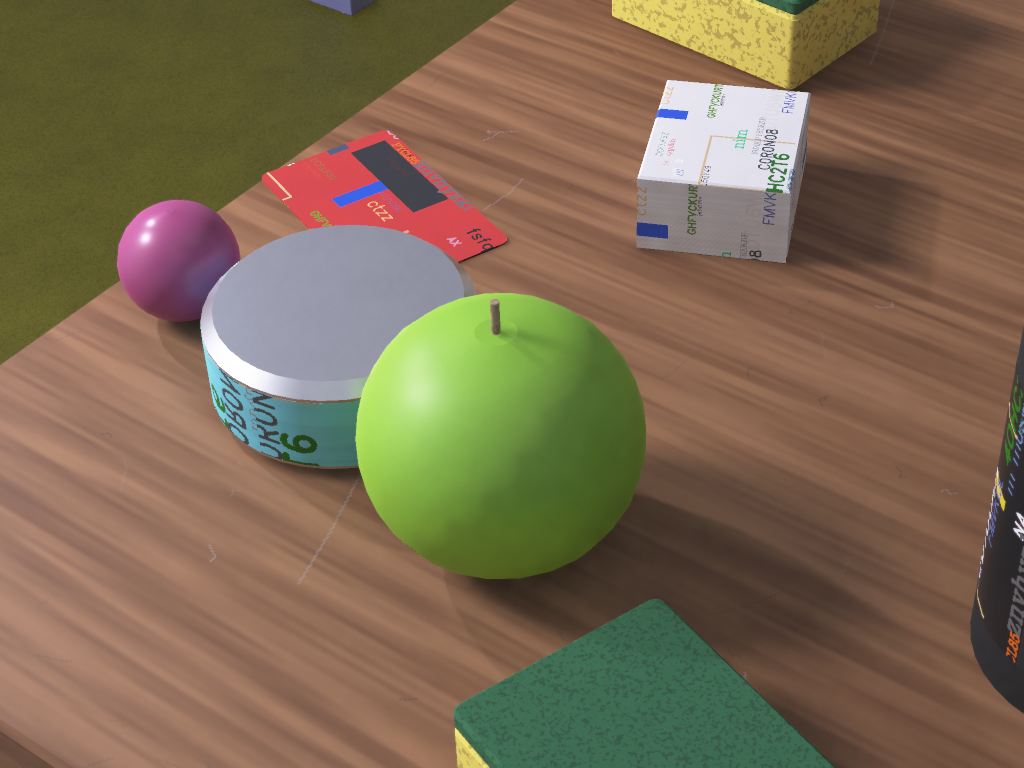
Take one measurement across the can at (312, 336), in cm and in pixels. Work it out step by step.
Real size ~ 8.5 cm
Opposite edges: (241, 441), (387, 228)
Size in pixels = sqrt((387 - 241)**2 + (441 - 228)**2) = 258 px
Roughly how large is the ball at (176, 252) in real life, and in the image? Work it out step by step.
Real size ~ 3.9 cm
Opposite edges: (139, 307), (208, 208)
Size in pixels = sqrt((208 - 139)**2 + (307 - 208)**2) = 121 px
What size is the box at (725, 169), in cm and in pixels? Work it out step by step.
Real size ~ 5.3 cm
Opposite edges: (643, 161), (801, 178)
Size in pixels = sqrt((801 - 643)**2 + (178 - 161)**2) = 159 px
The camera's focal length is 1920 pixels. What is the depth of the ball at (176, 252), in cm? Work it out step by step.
Depth = focal length * real size / size in pixels = 1920 * 3.9 / 121 = 61.9 cm
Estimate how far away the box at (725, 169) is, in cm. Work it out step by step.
Depth = focal length * real size / size in pixels = 1920 * 5.3 / 159 = 64.0 cm
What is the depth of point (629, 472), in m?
0.515
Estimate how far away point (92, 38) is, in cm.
228.3
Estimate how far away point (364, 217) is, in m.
0.676
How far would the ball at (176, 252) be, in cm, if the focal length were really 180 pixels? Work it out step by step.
Depth = focal length * real size / size in pixels = 180 * 3.9 / 121 = 5.8 cm
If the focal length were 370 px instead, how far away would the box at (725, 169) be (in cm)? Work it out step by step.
Depth = focal length * real size / size in pixels = 370 * 5.3 / 159 = 12.3 cm
